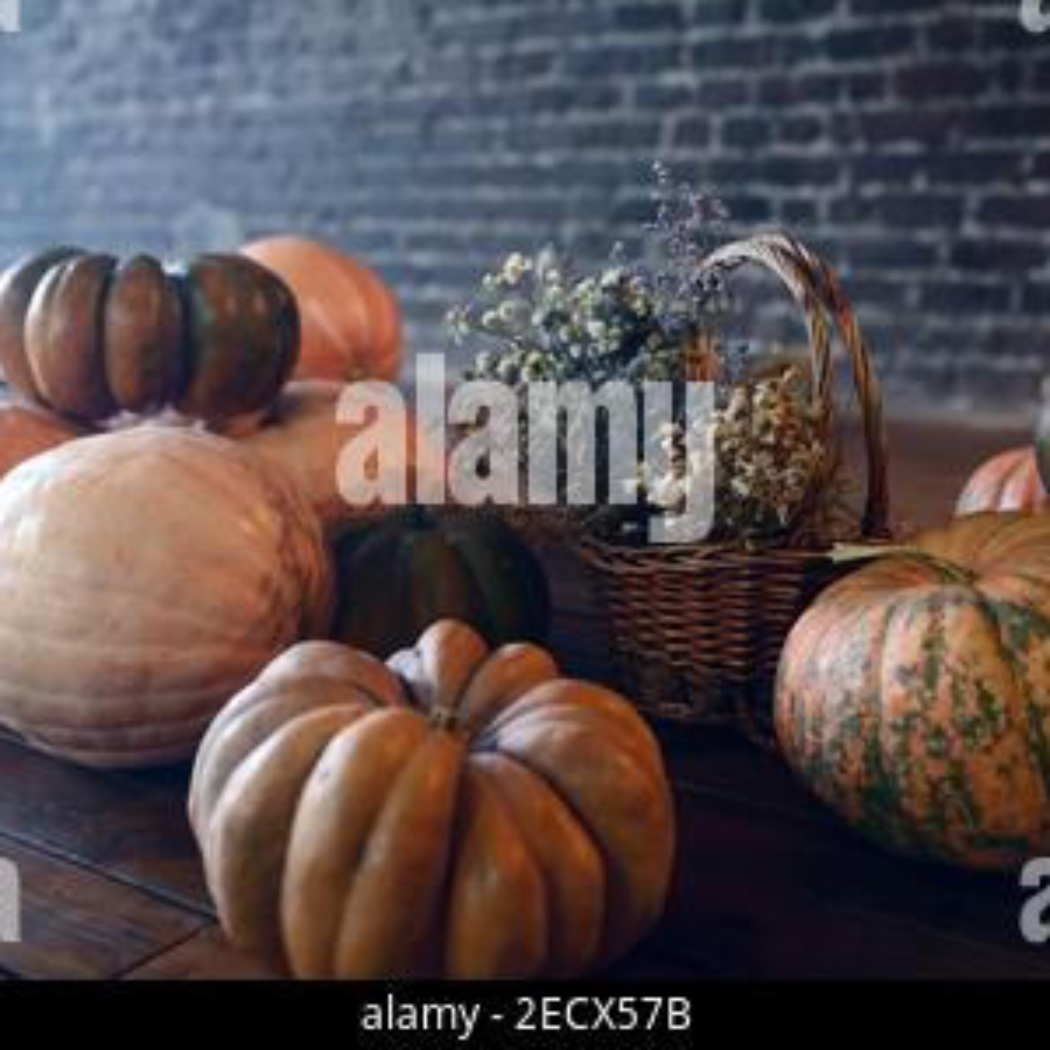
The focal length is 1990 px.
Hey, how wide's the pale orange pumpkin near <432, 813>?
0.28 m

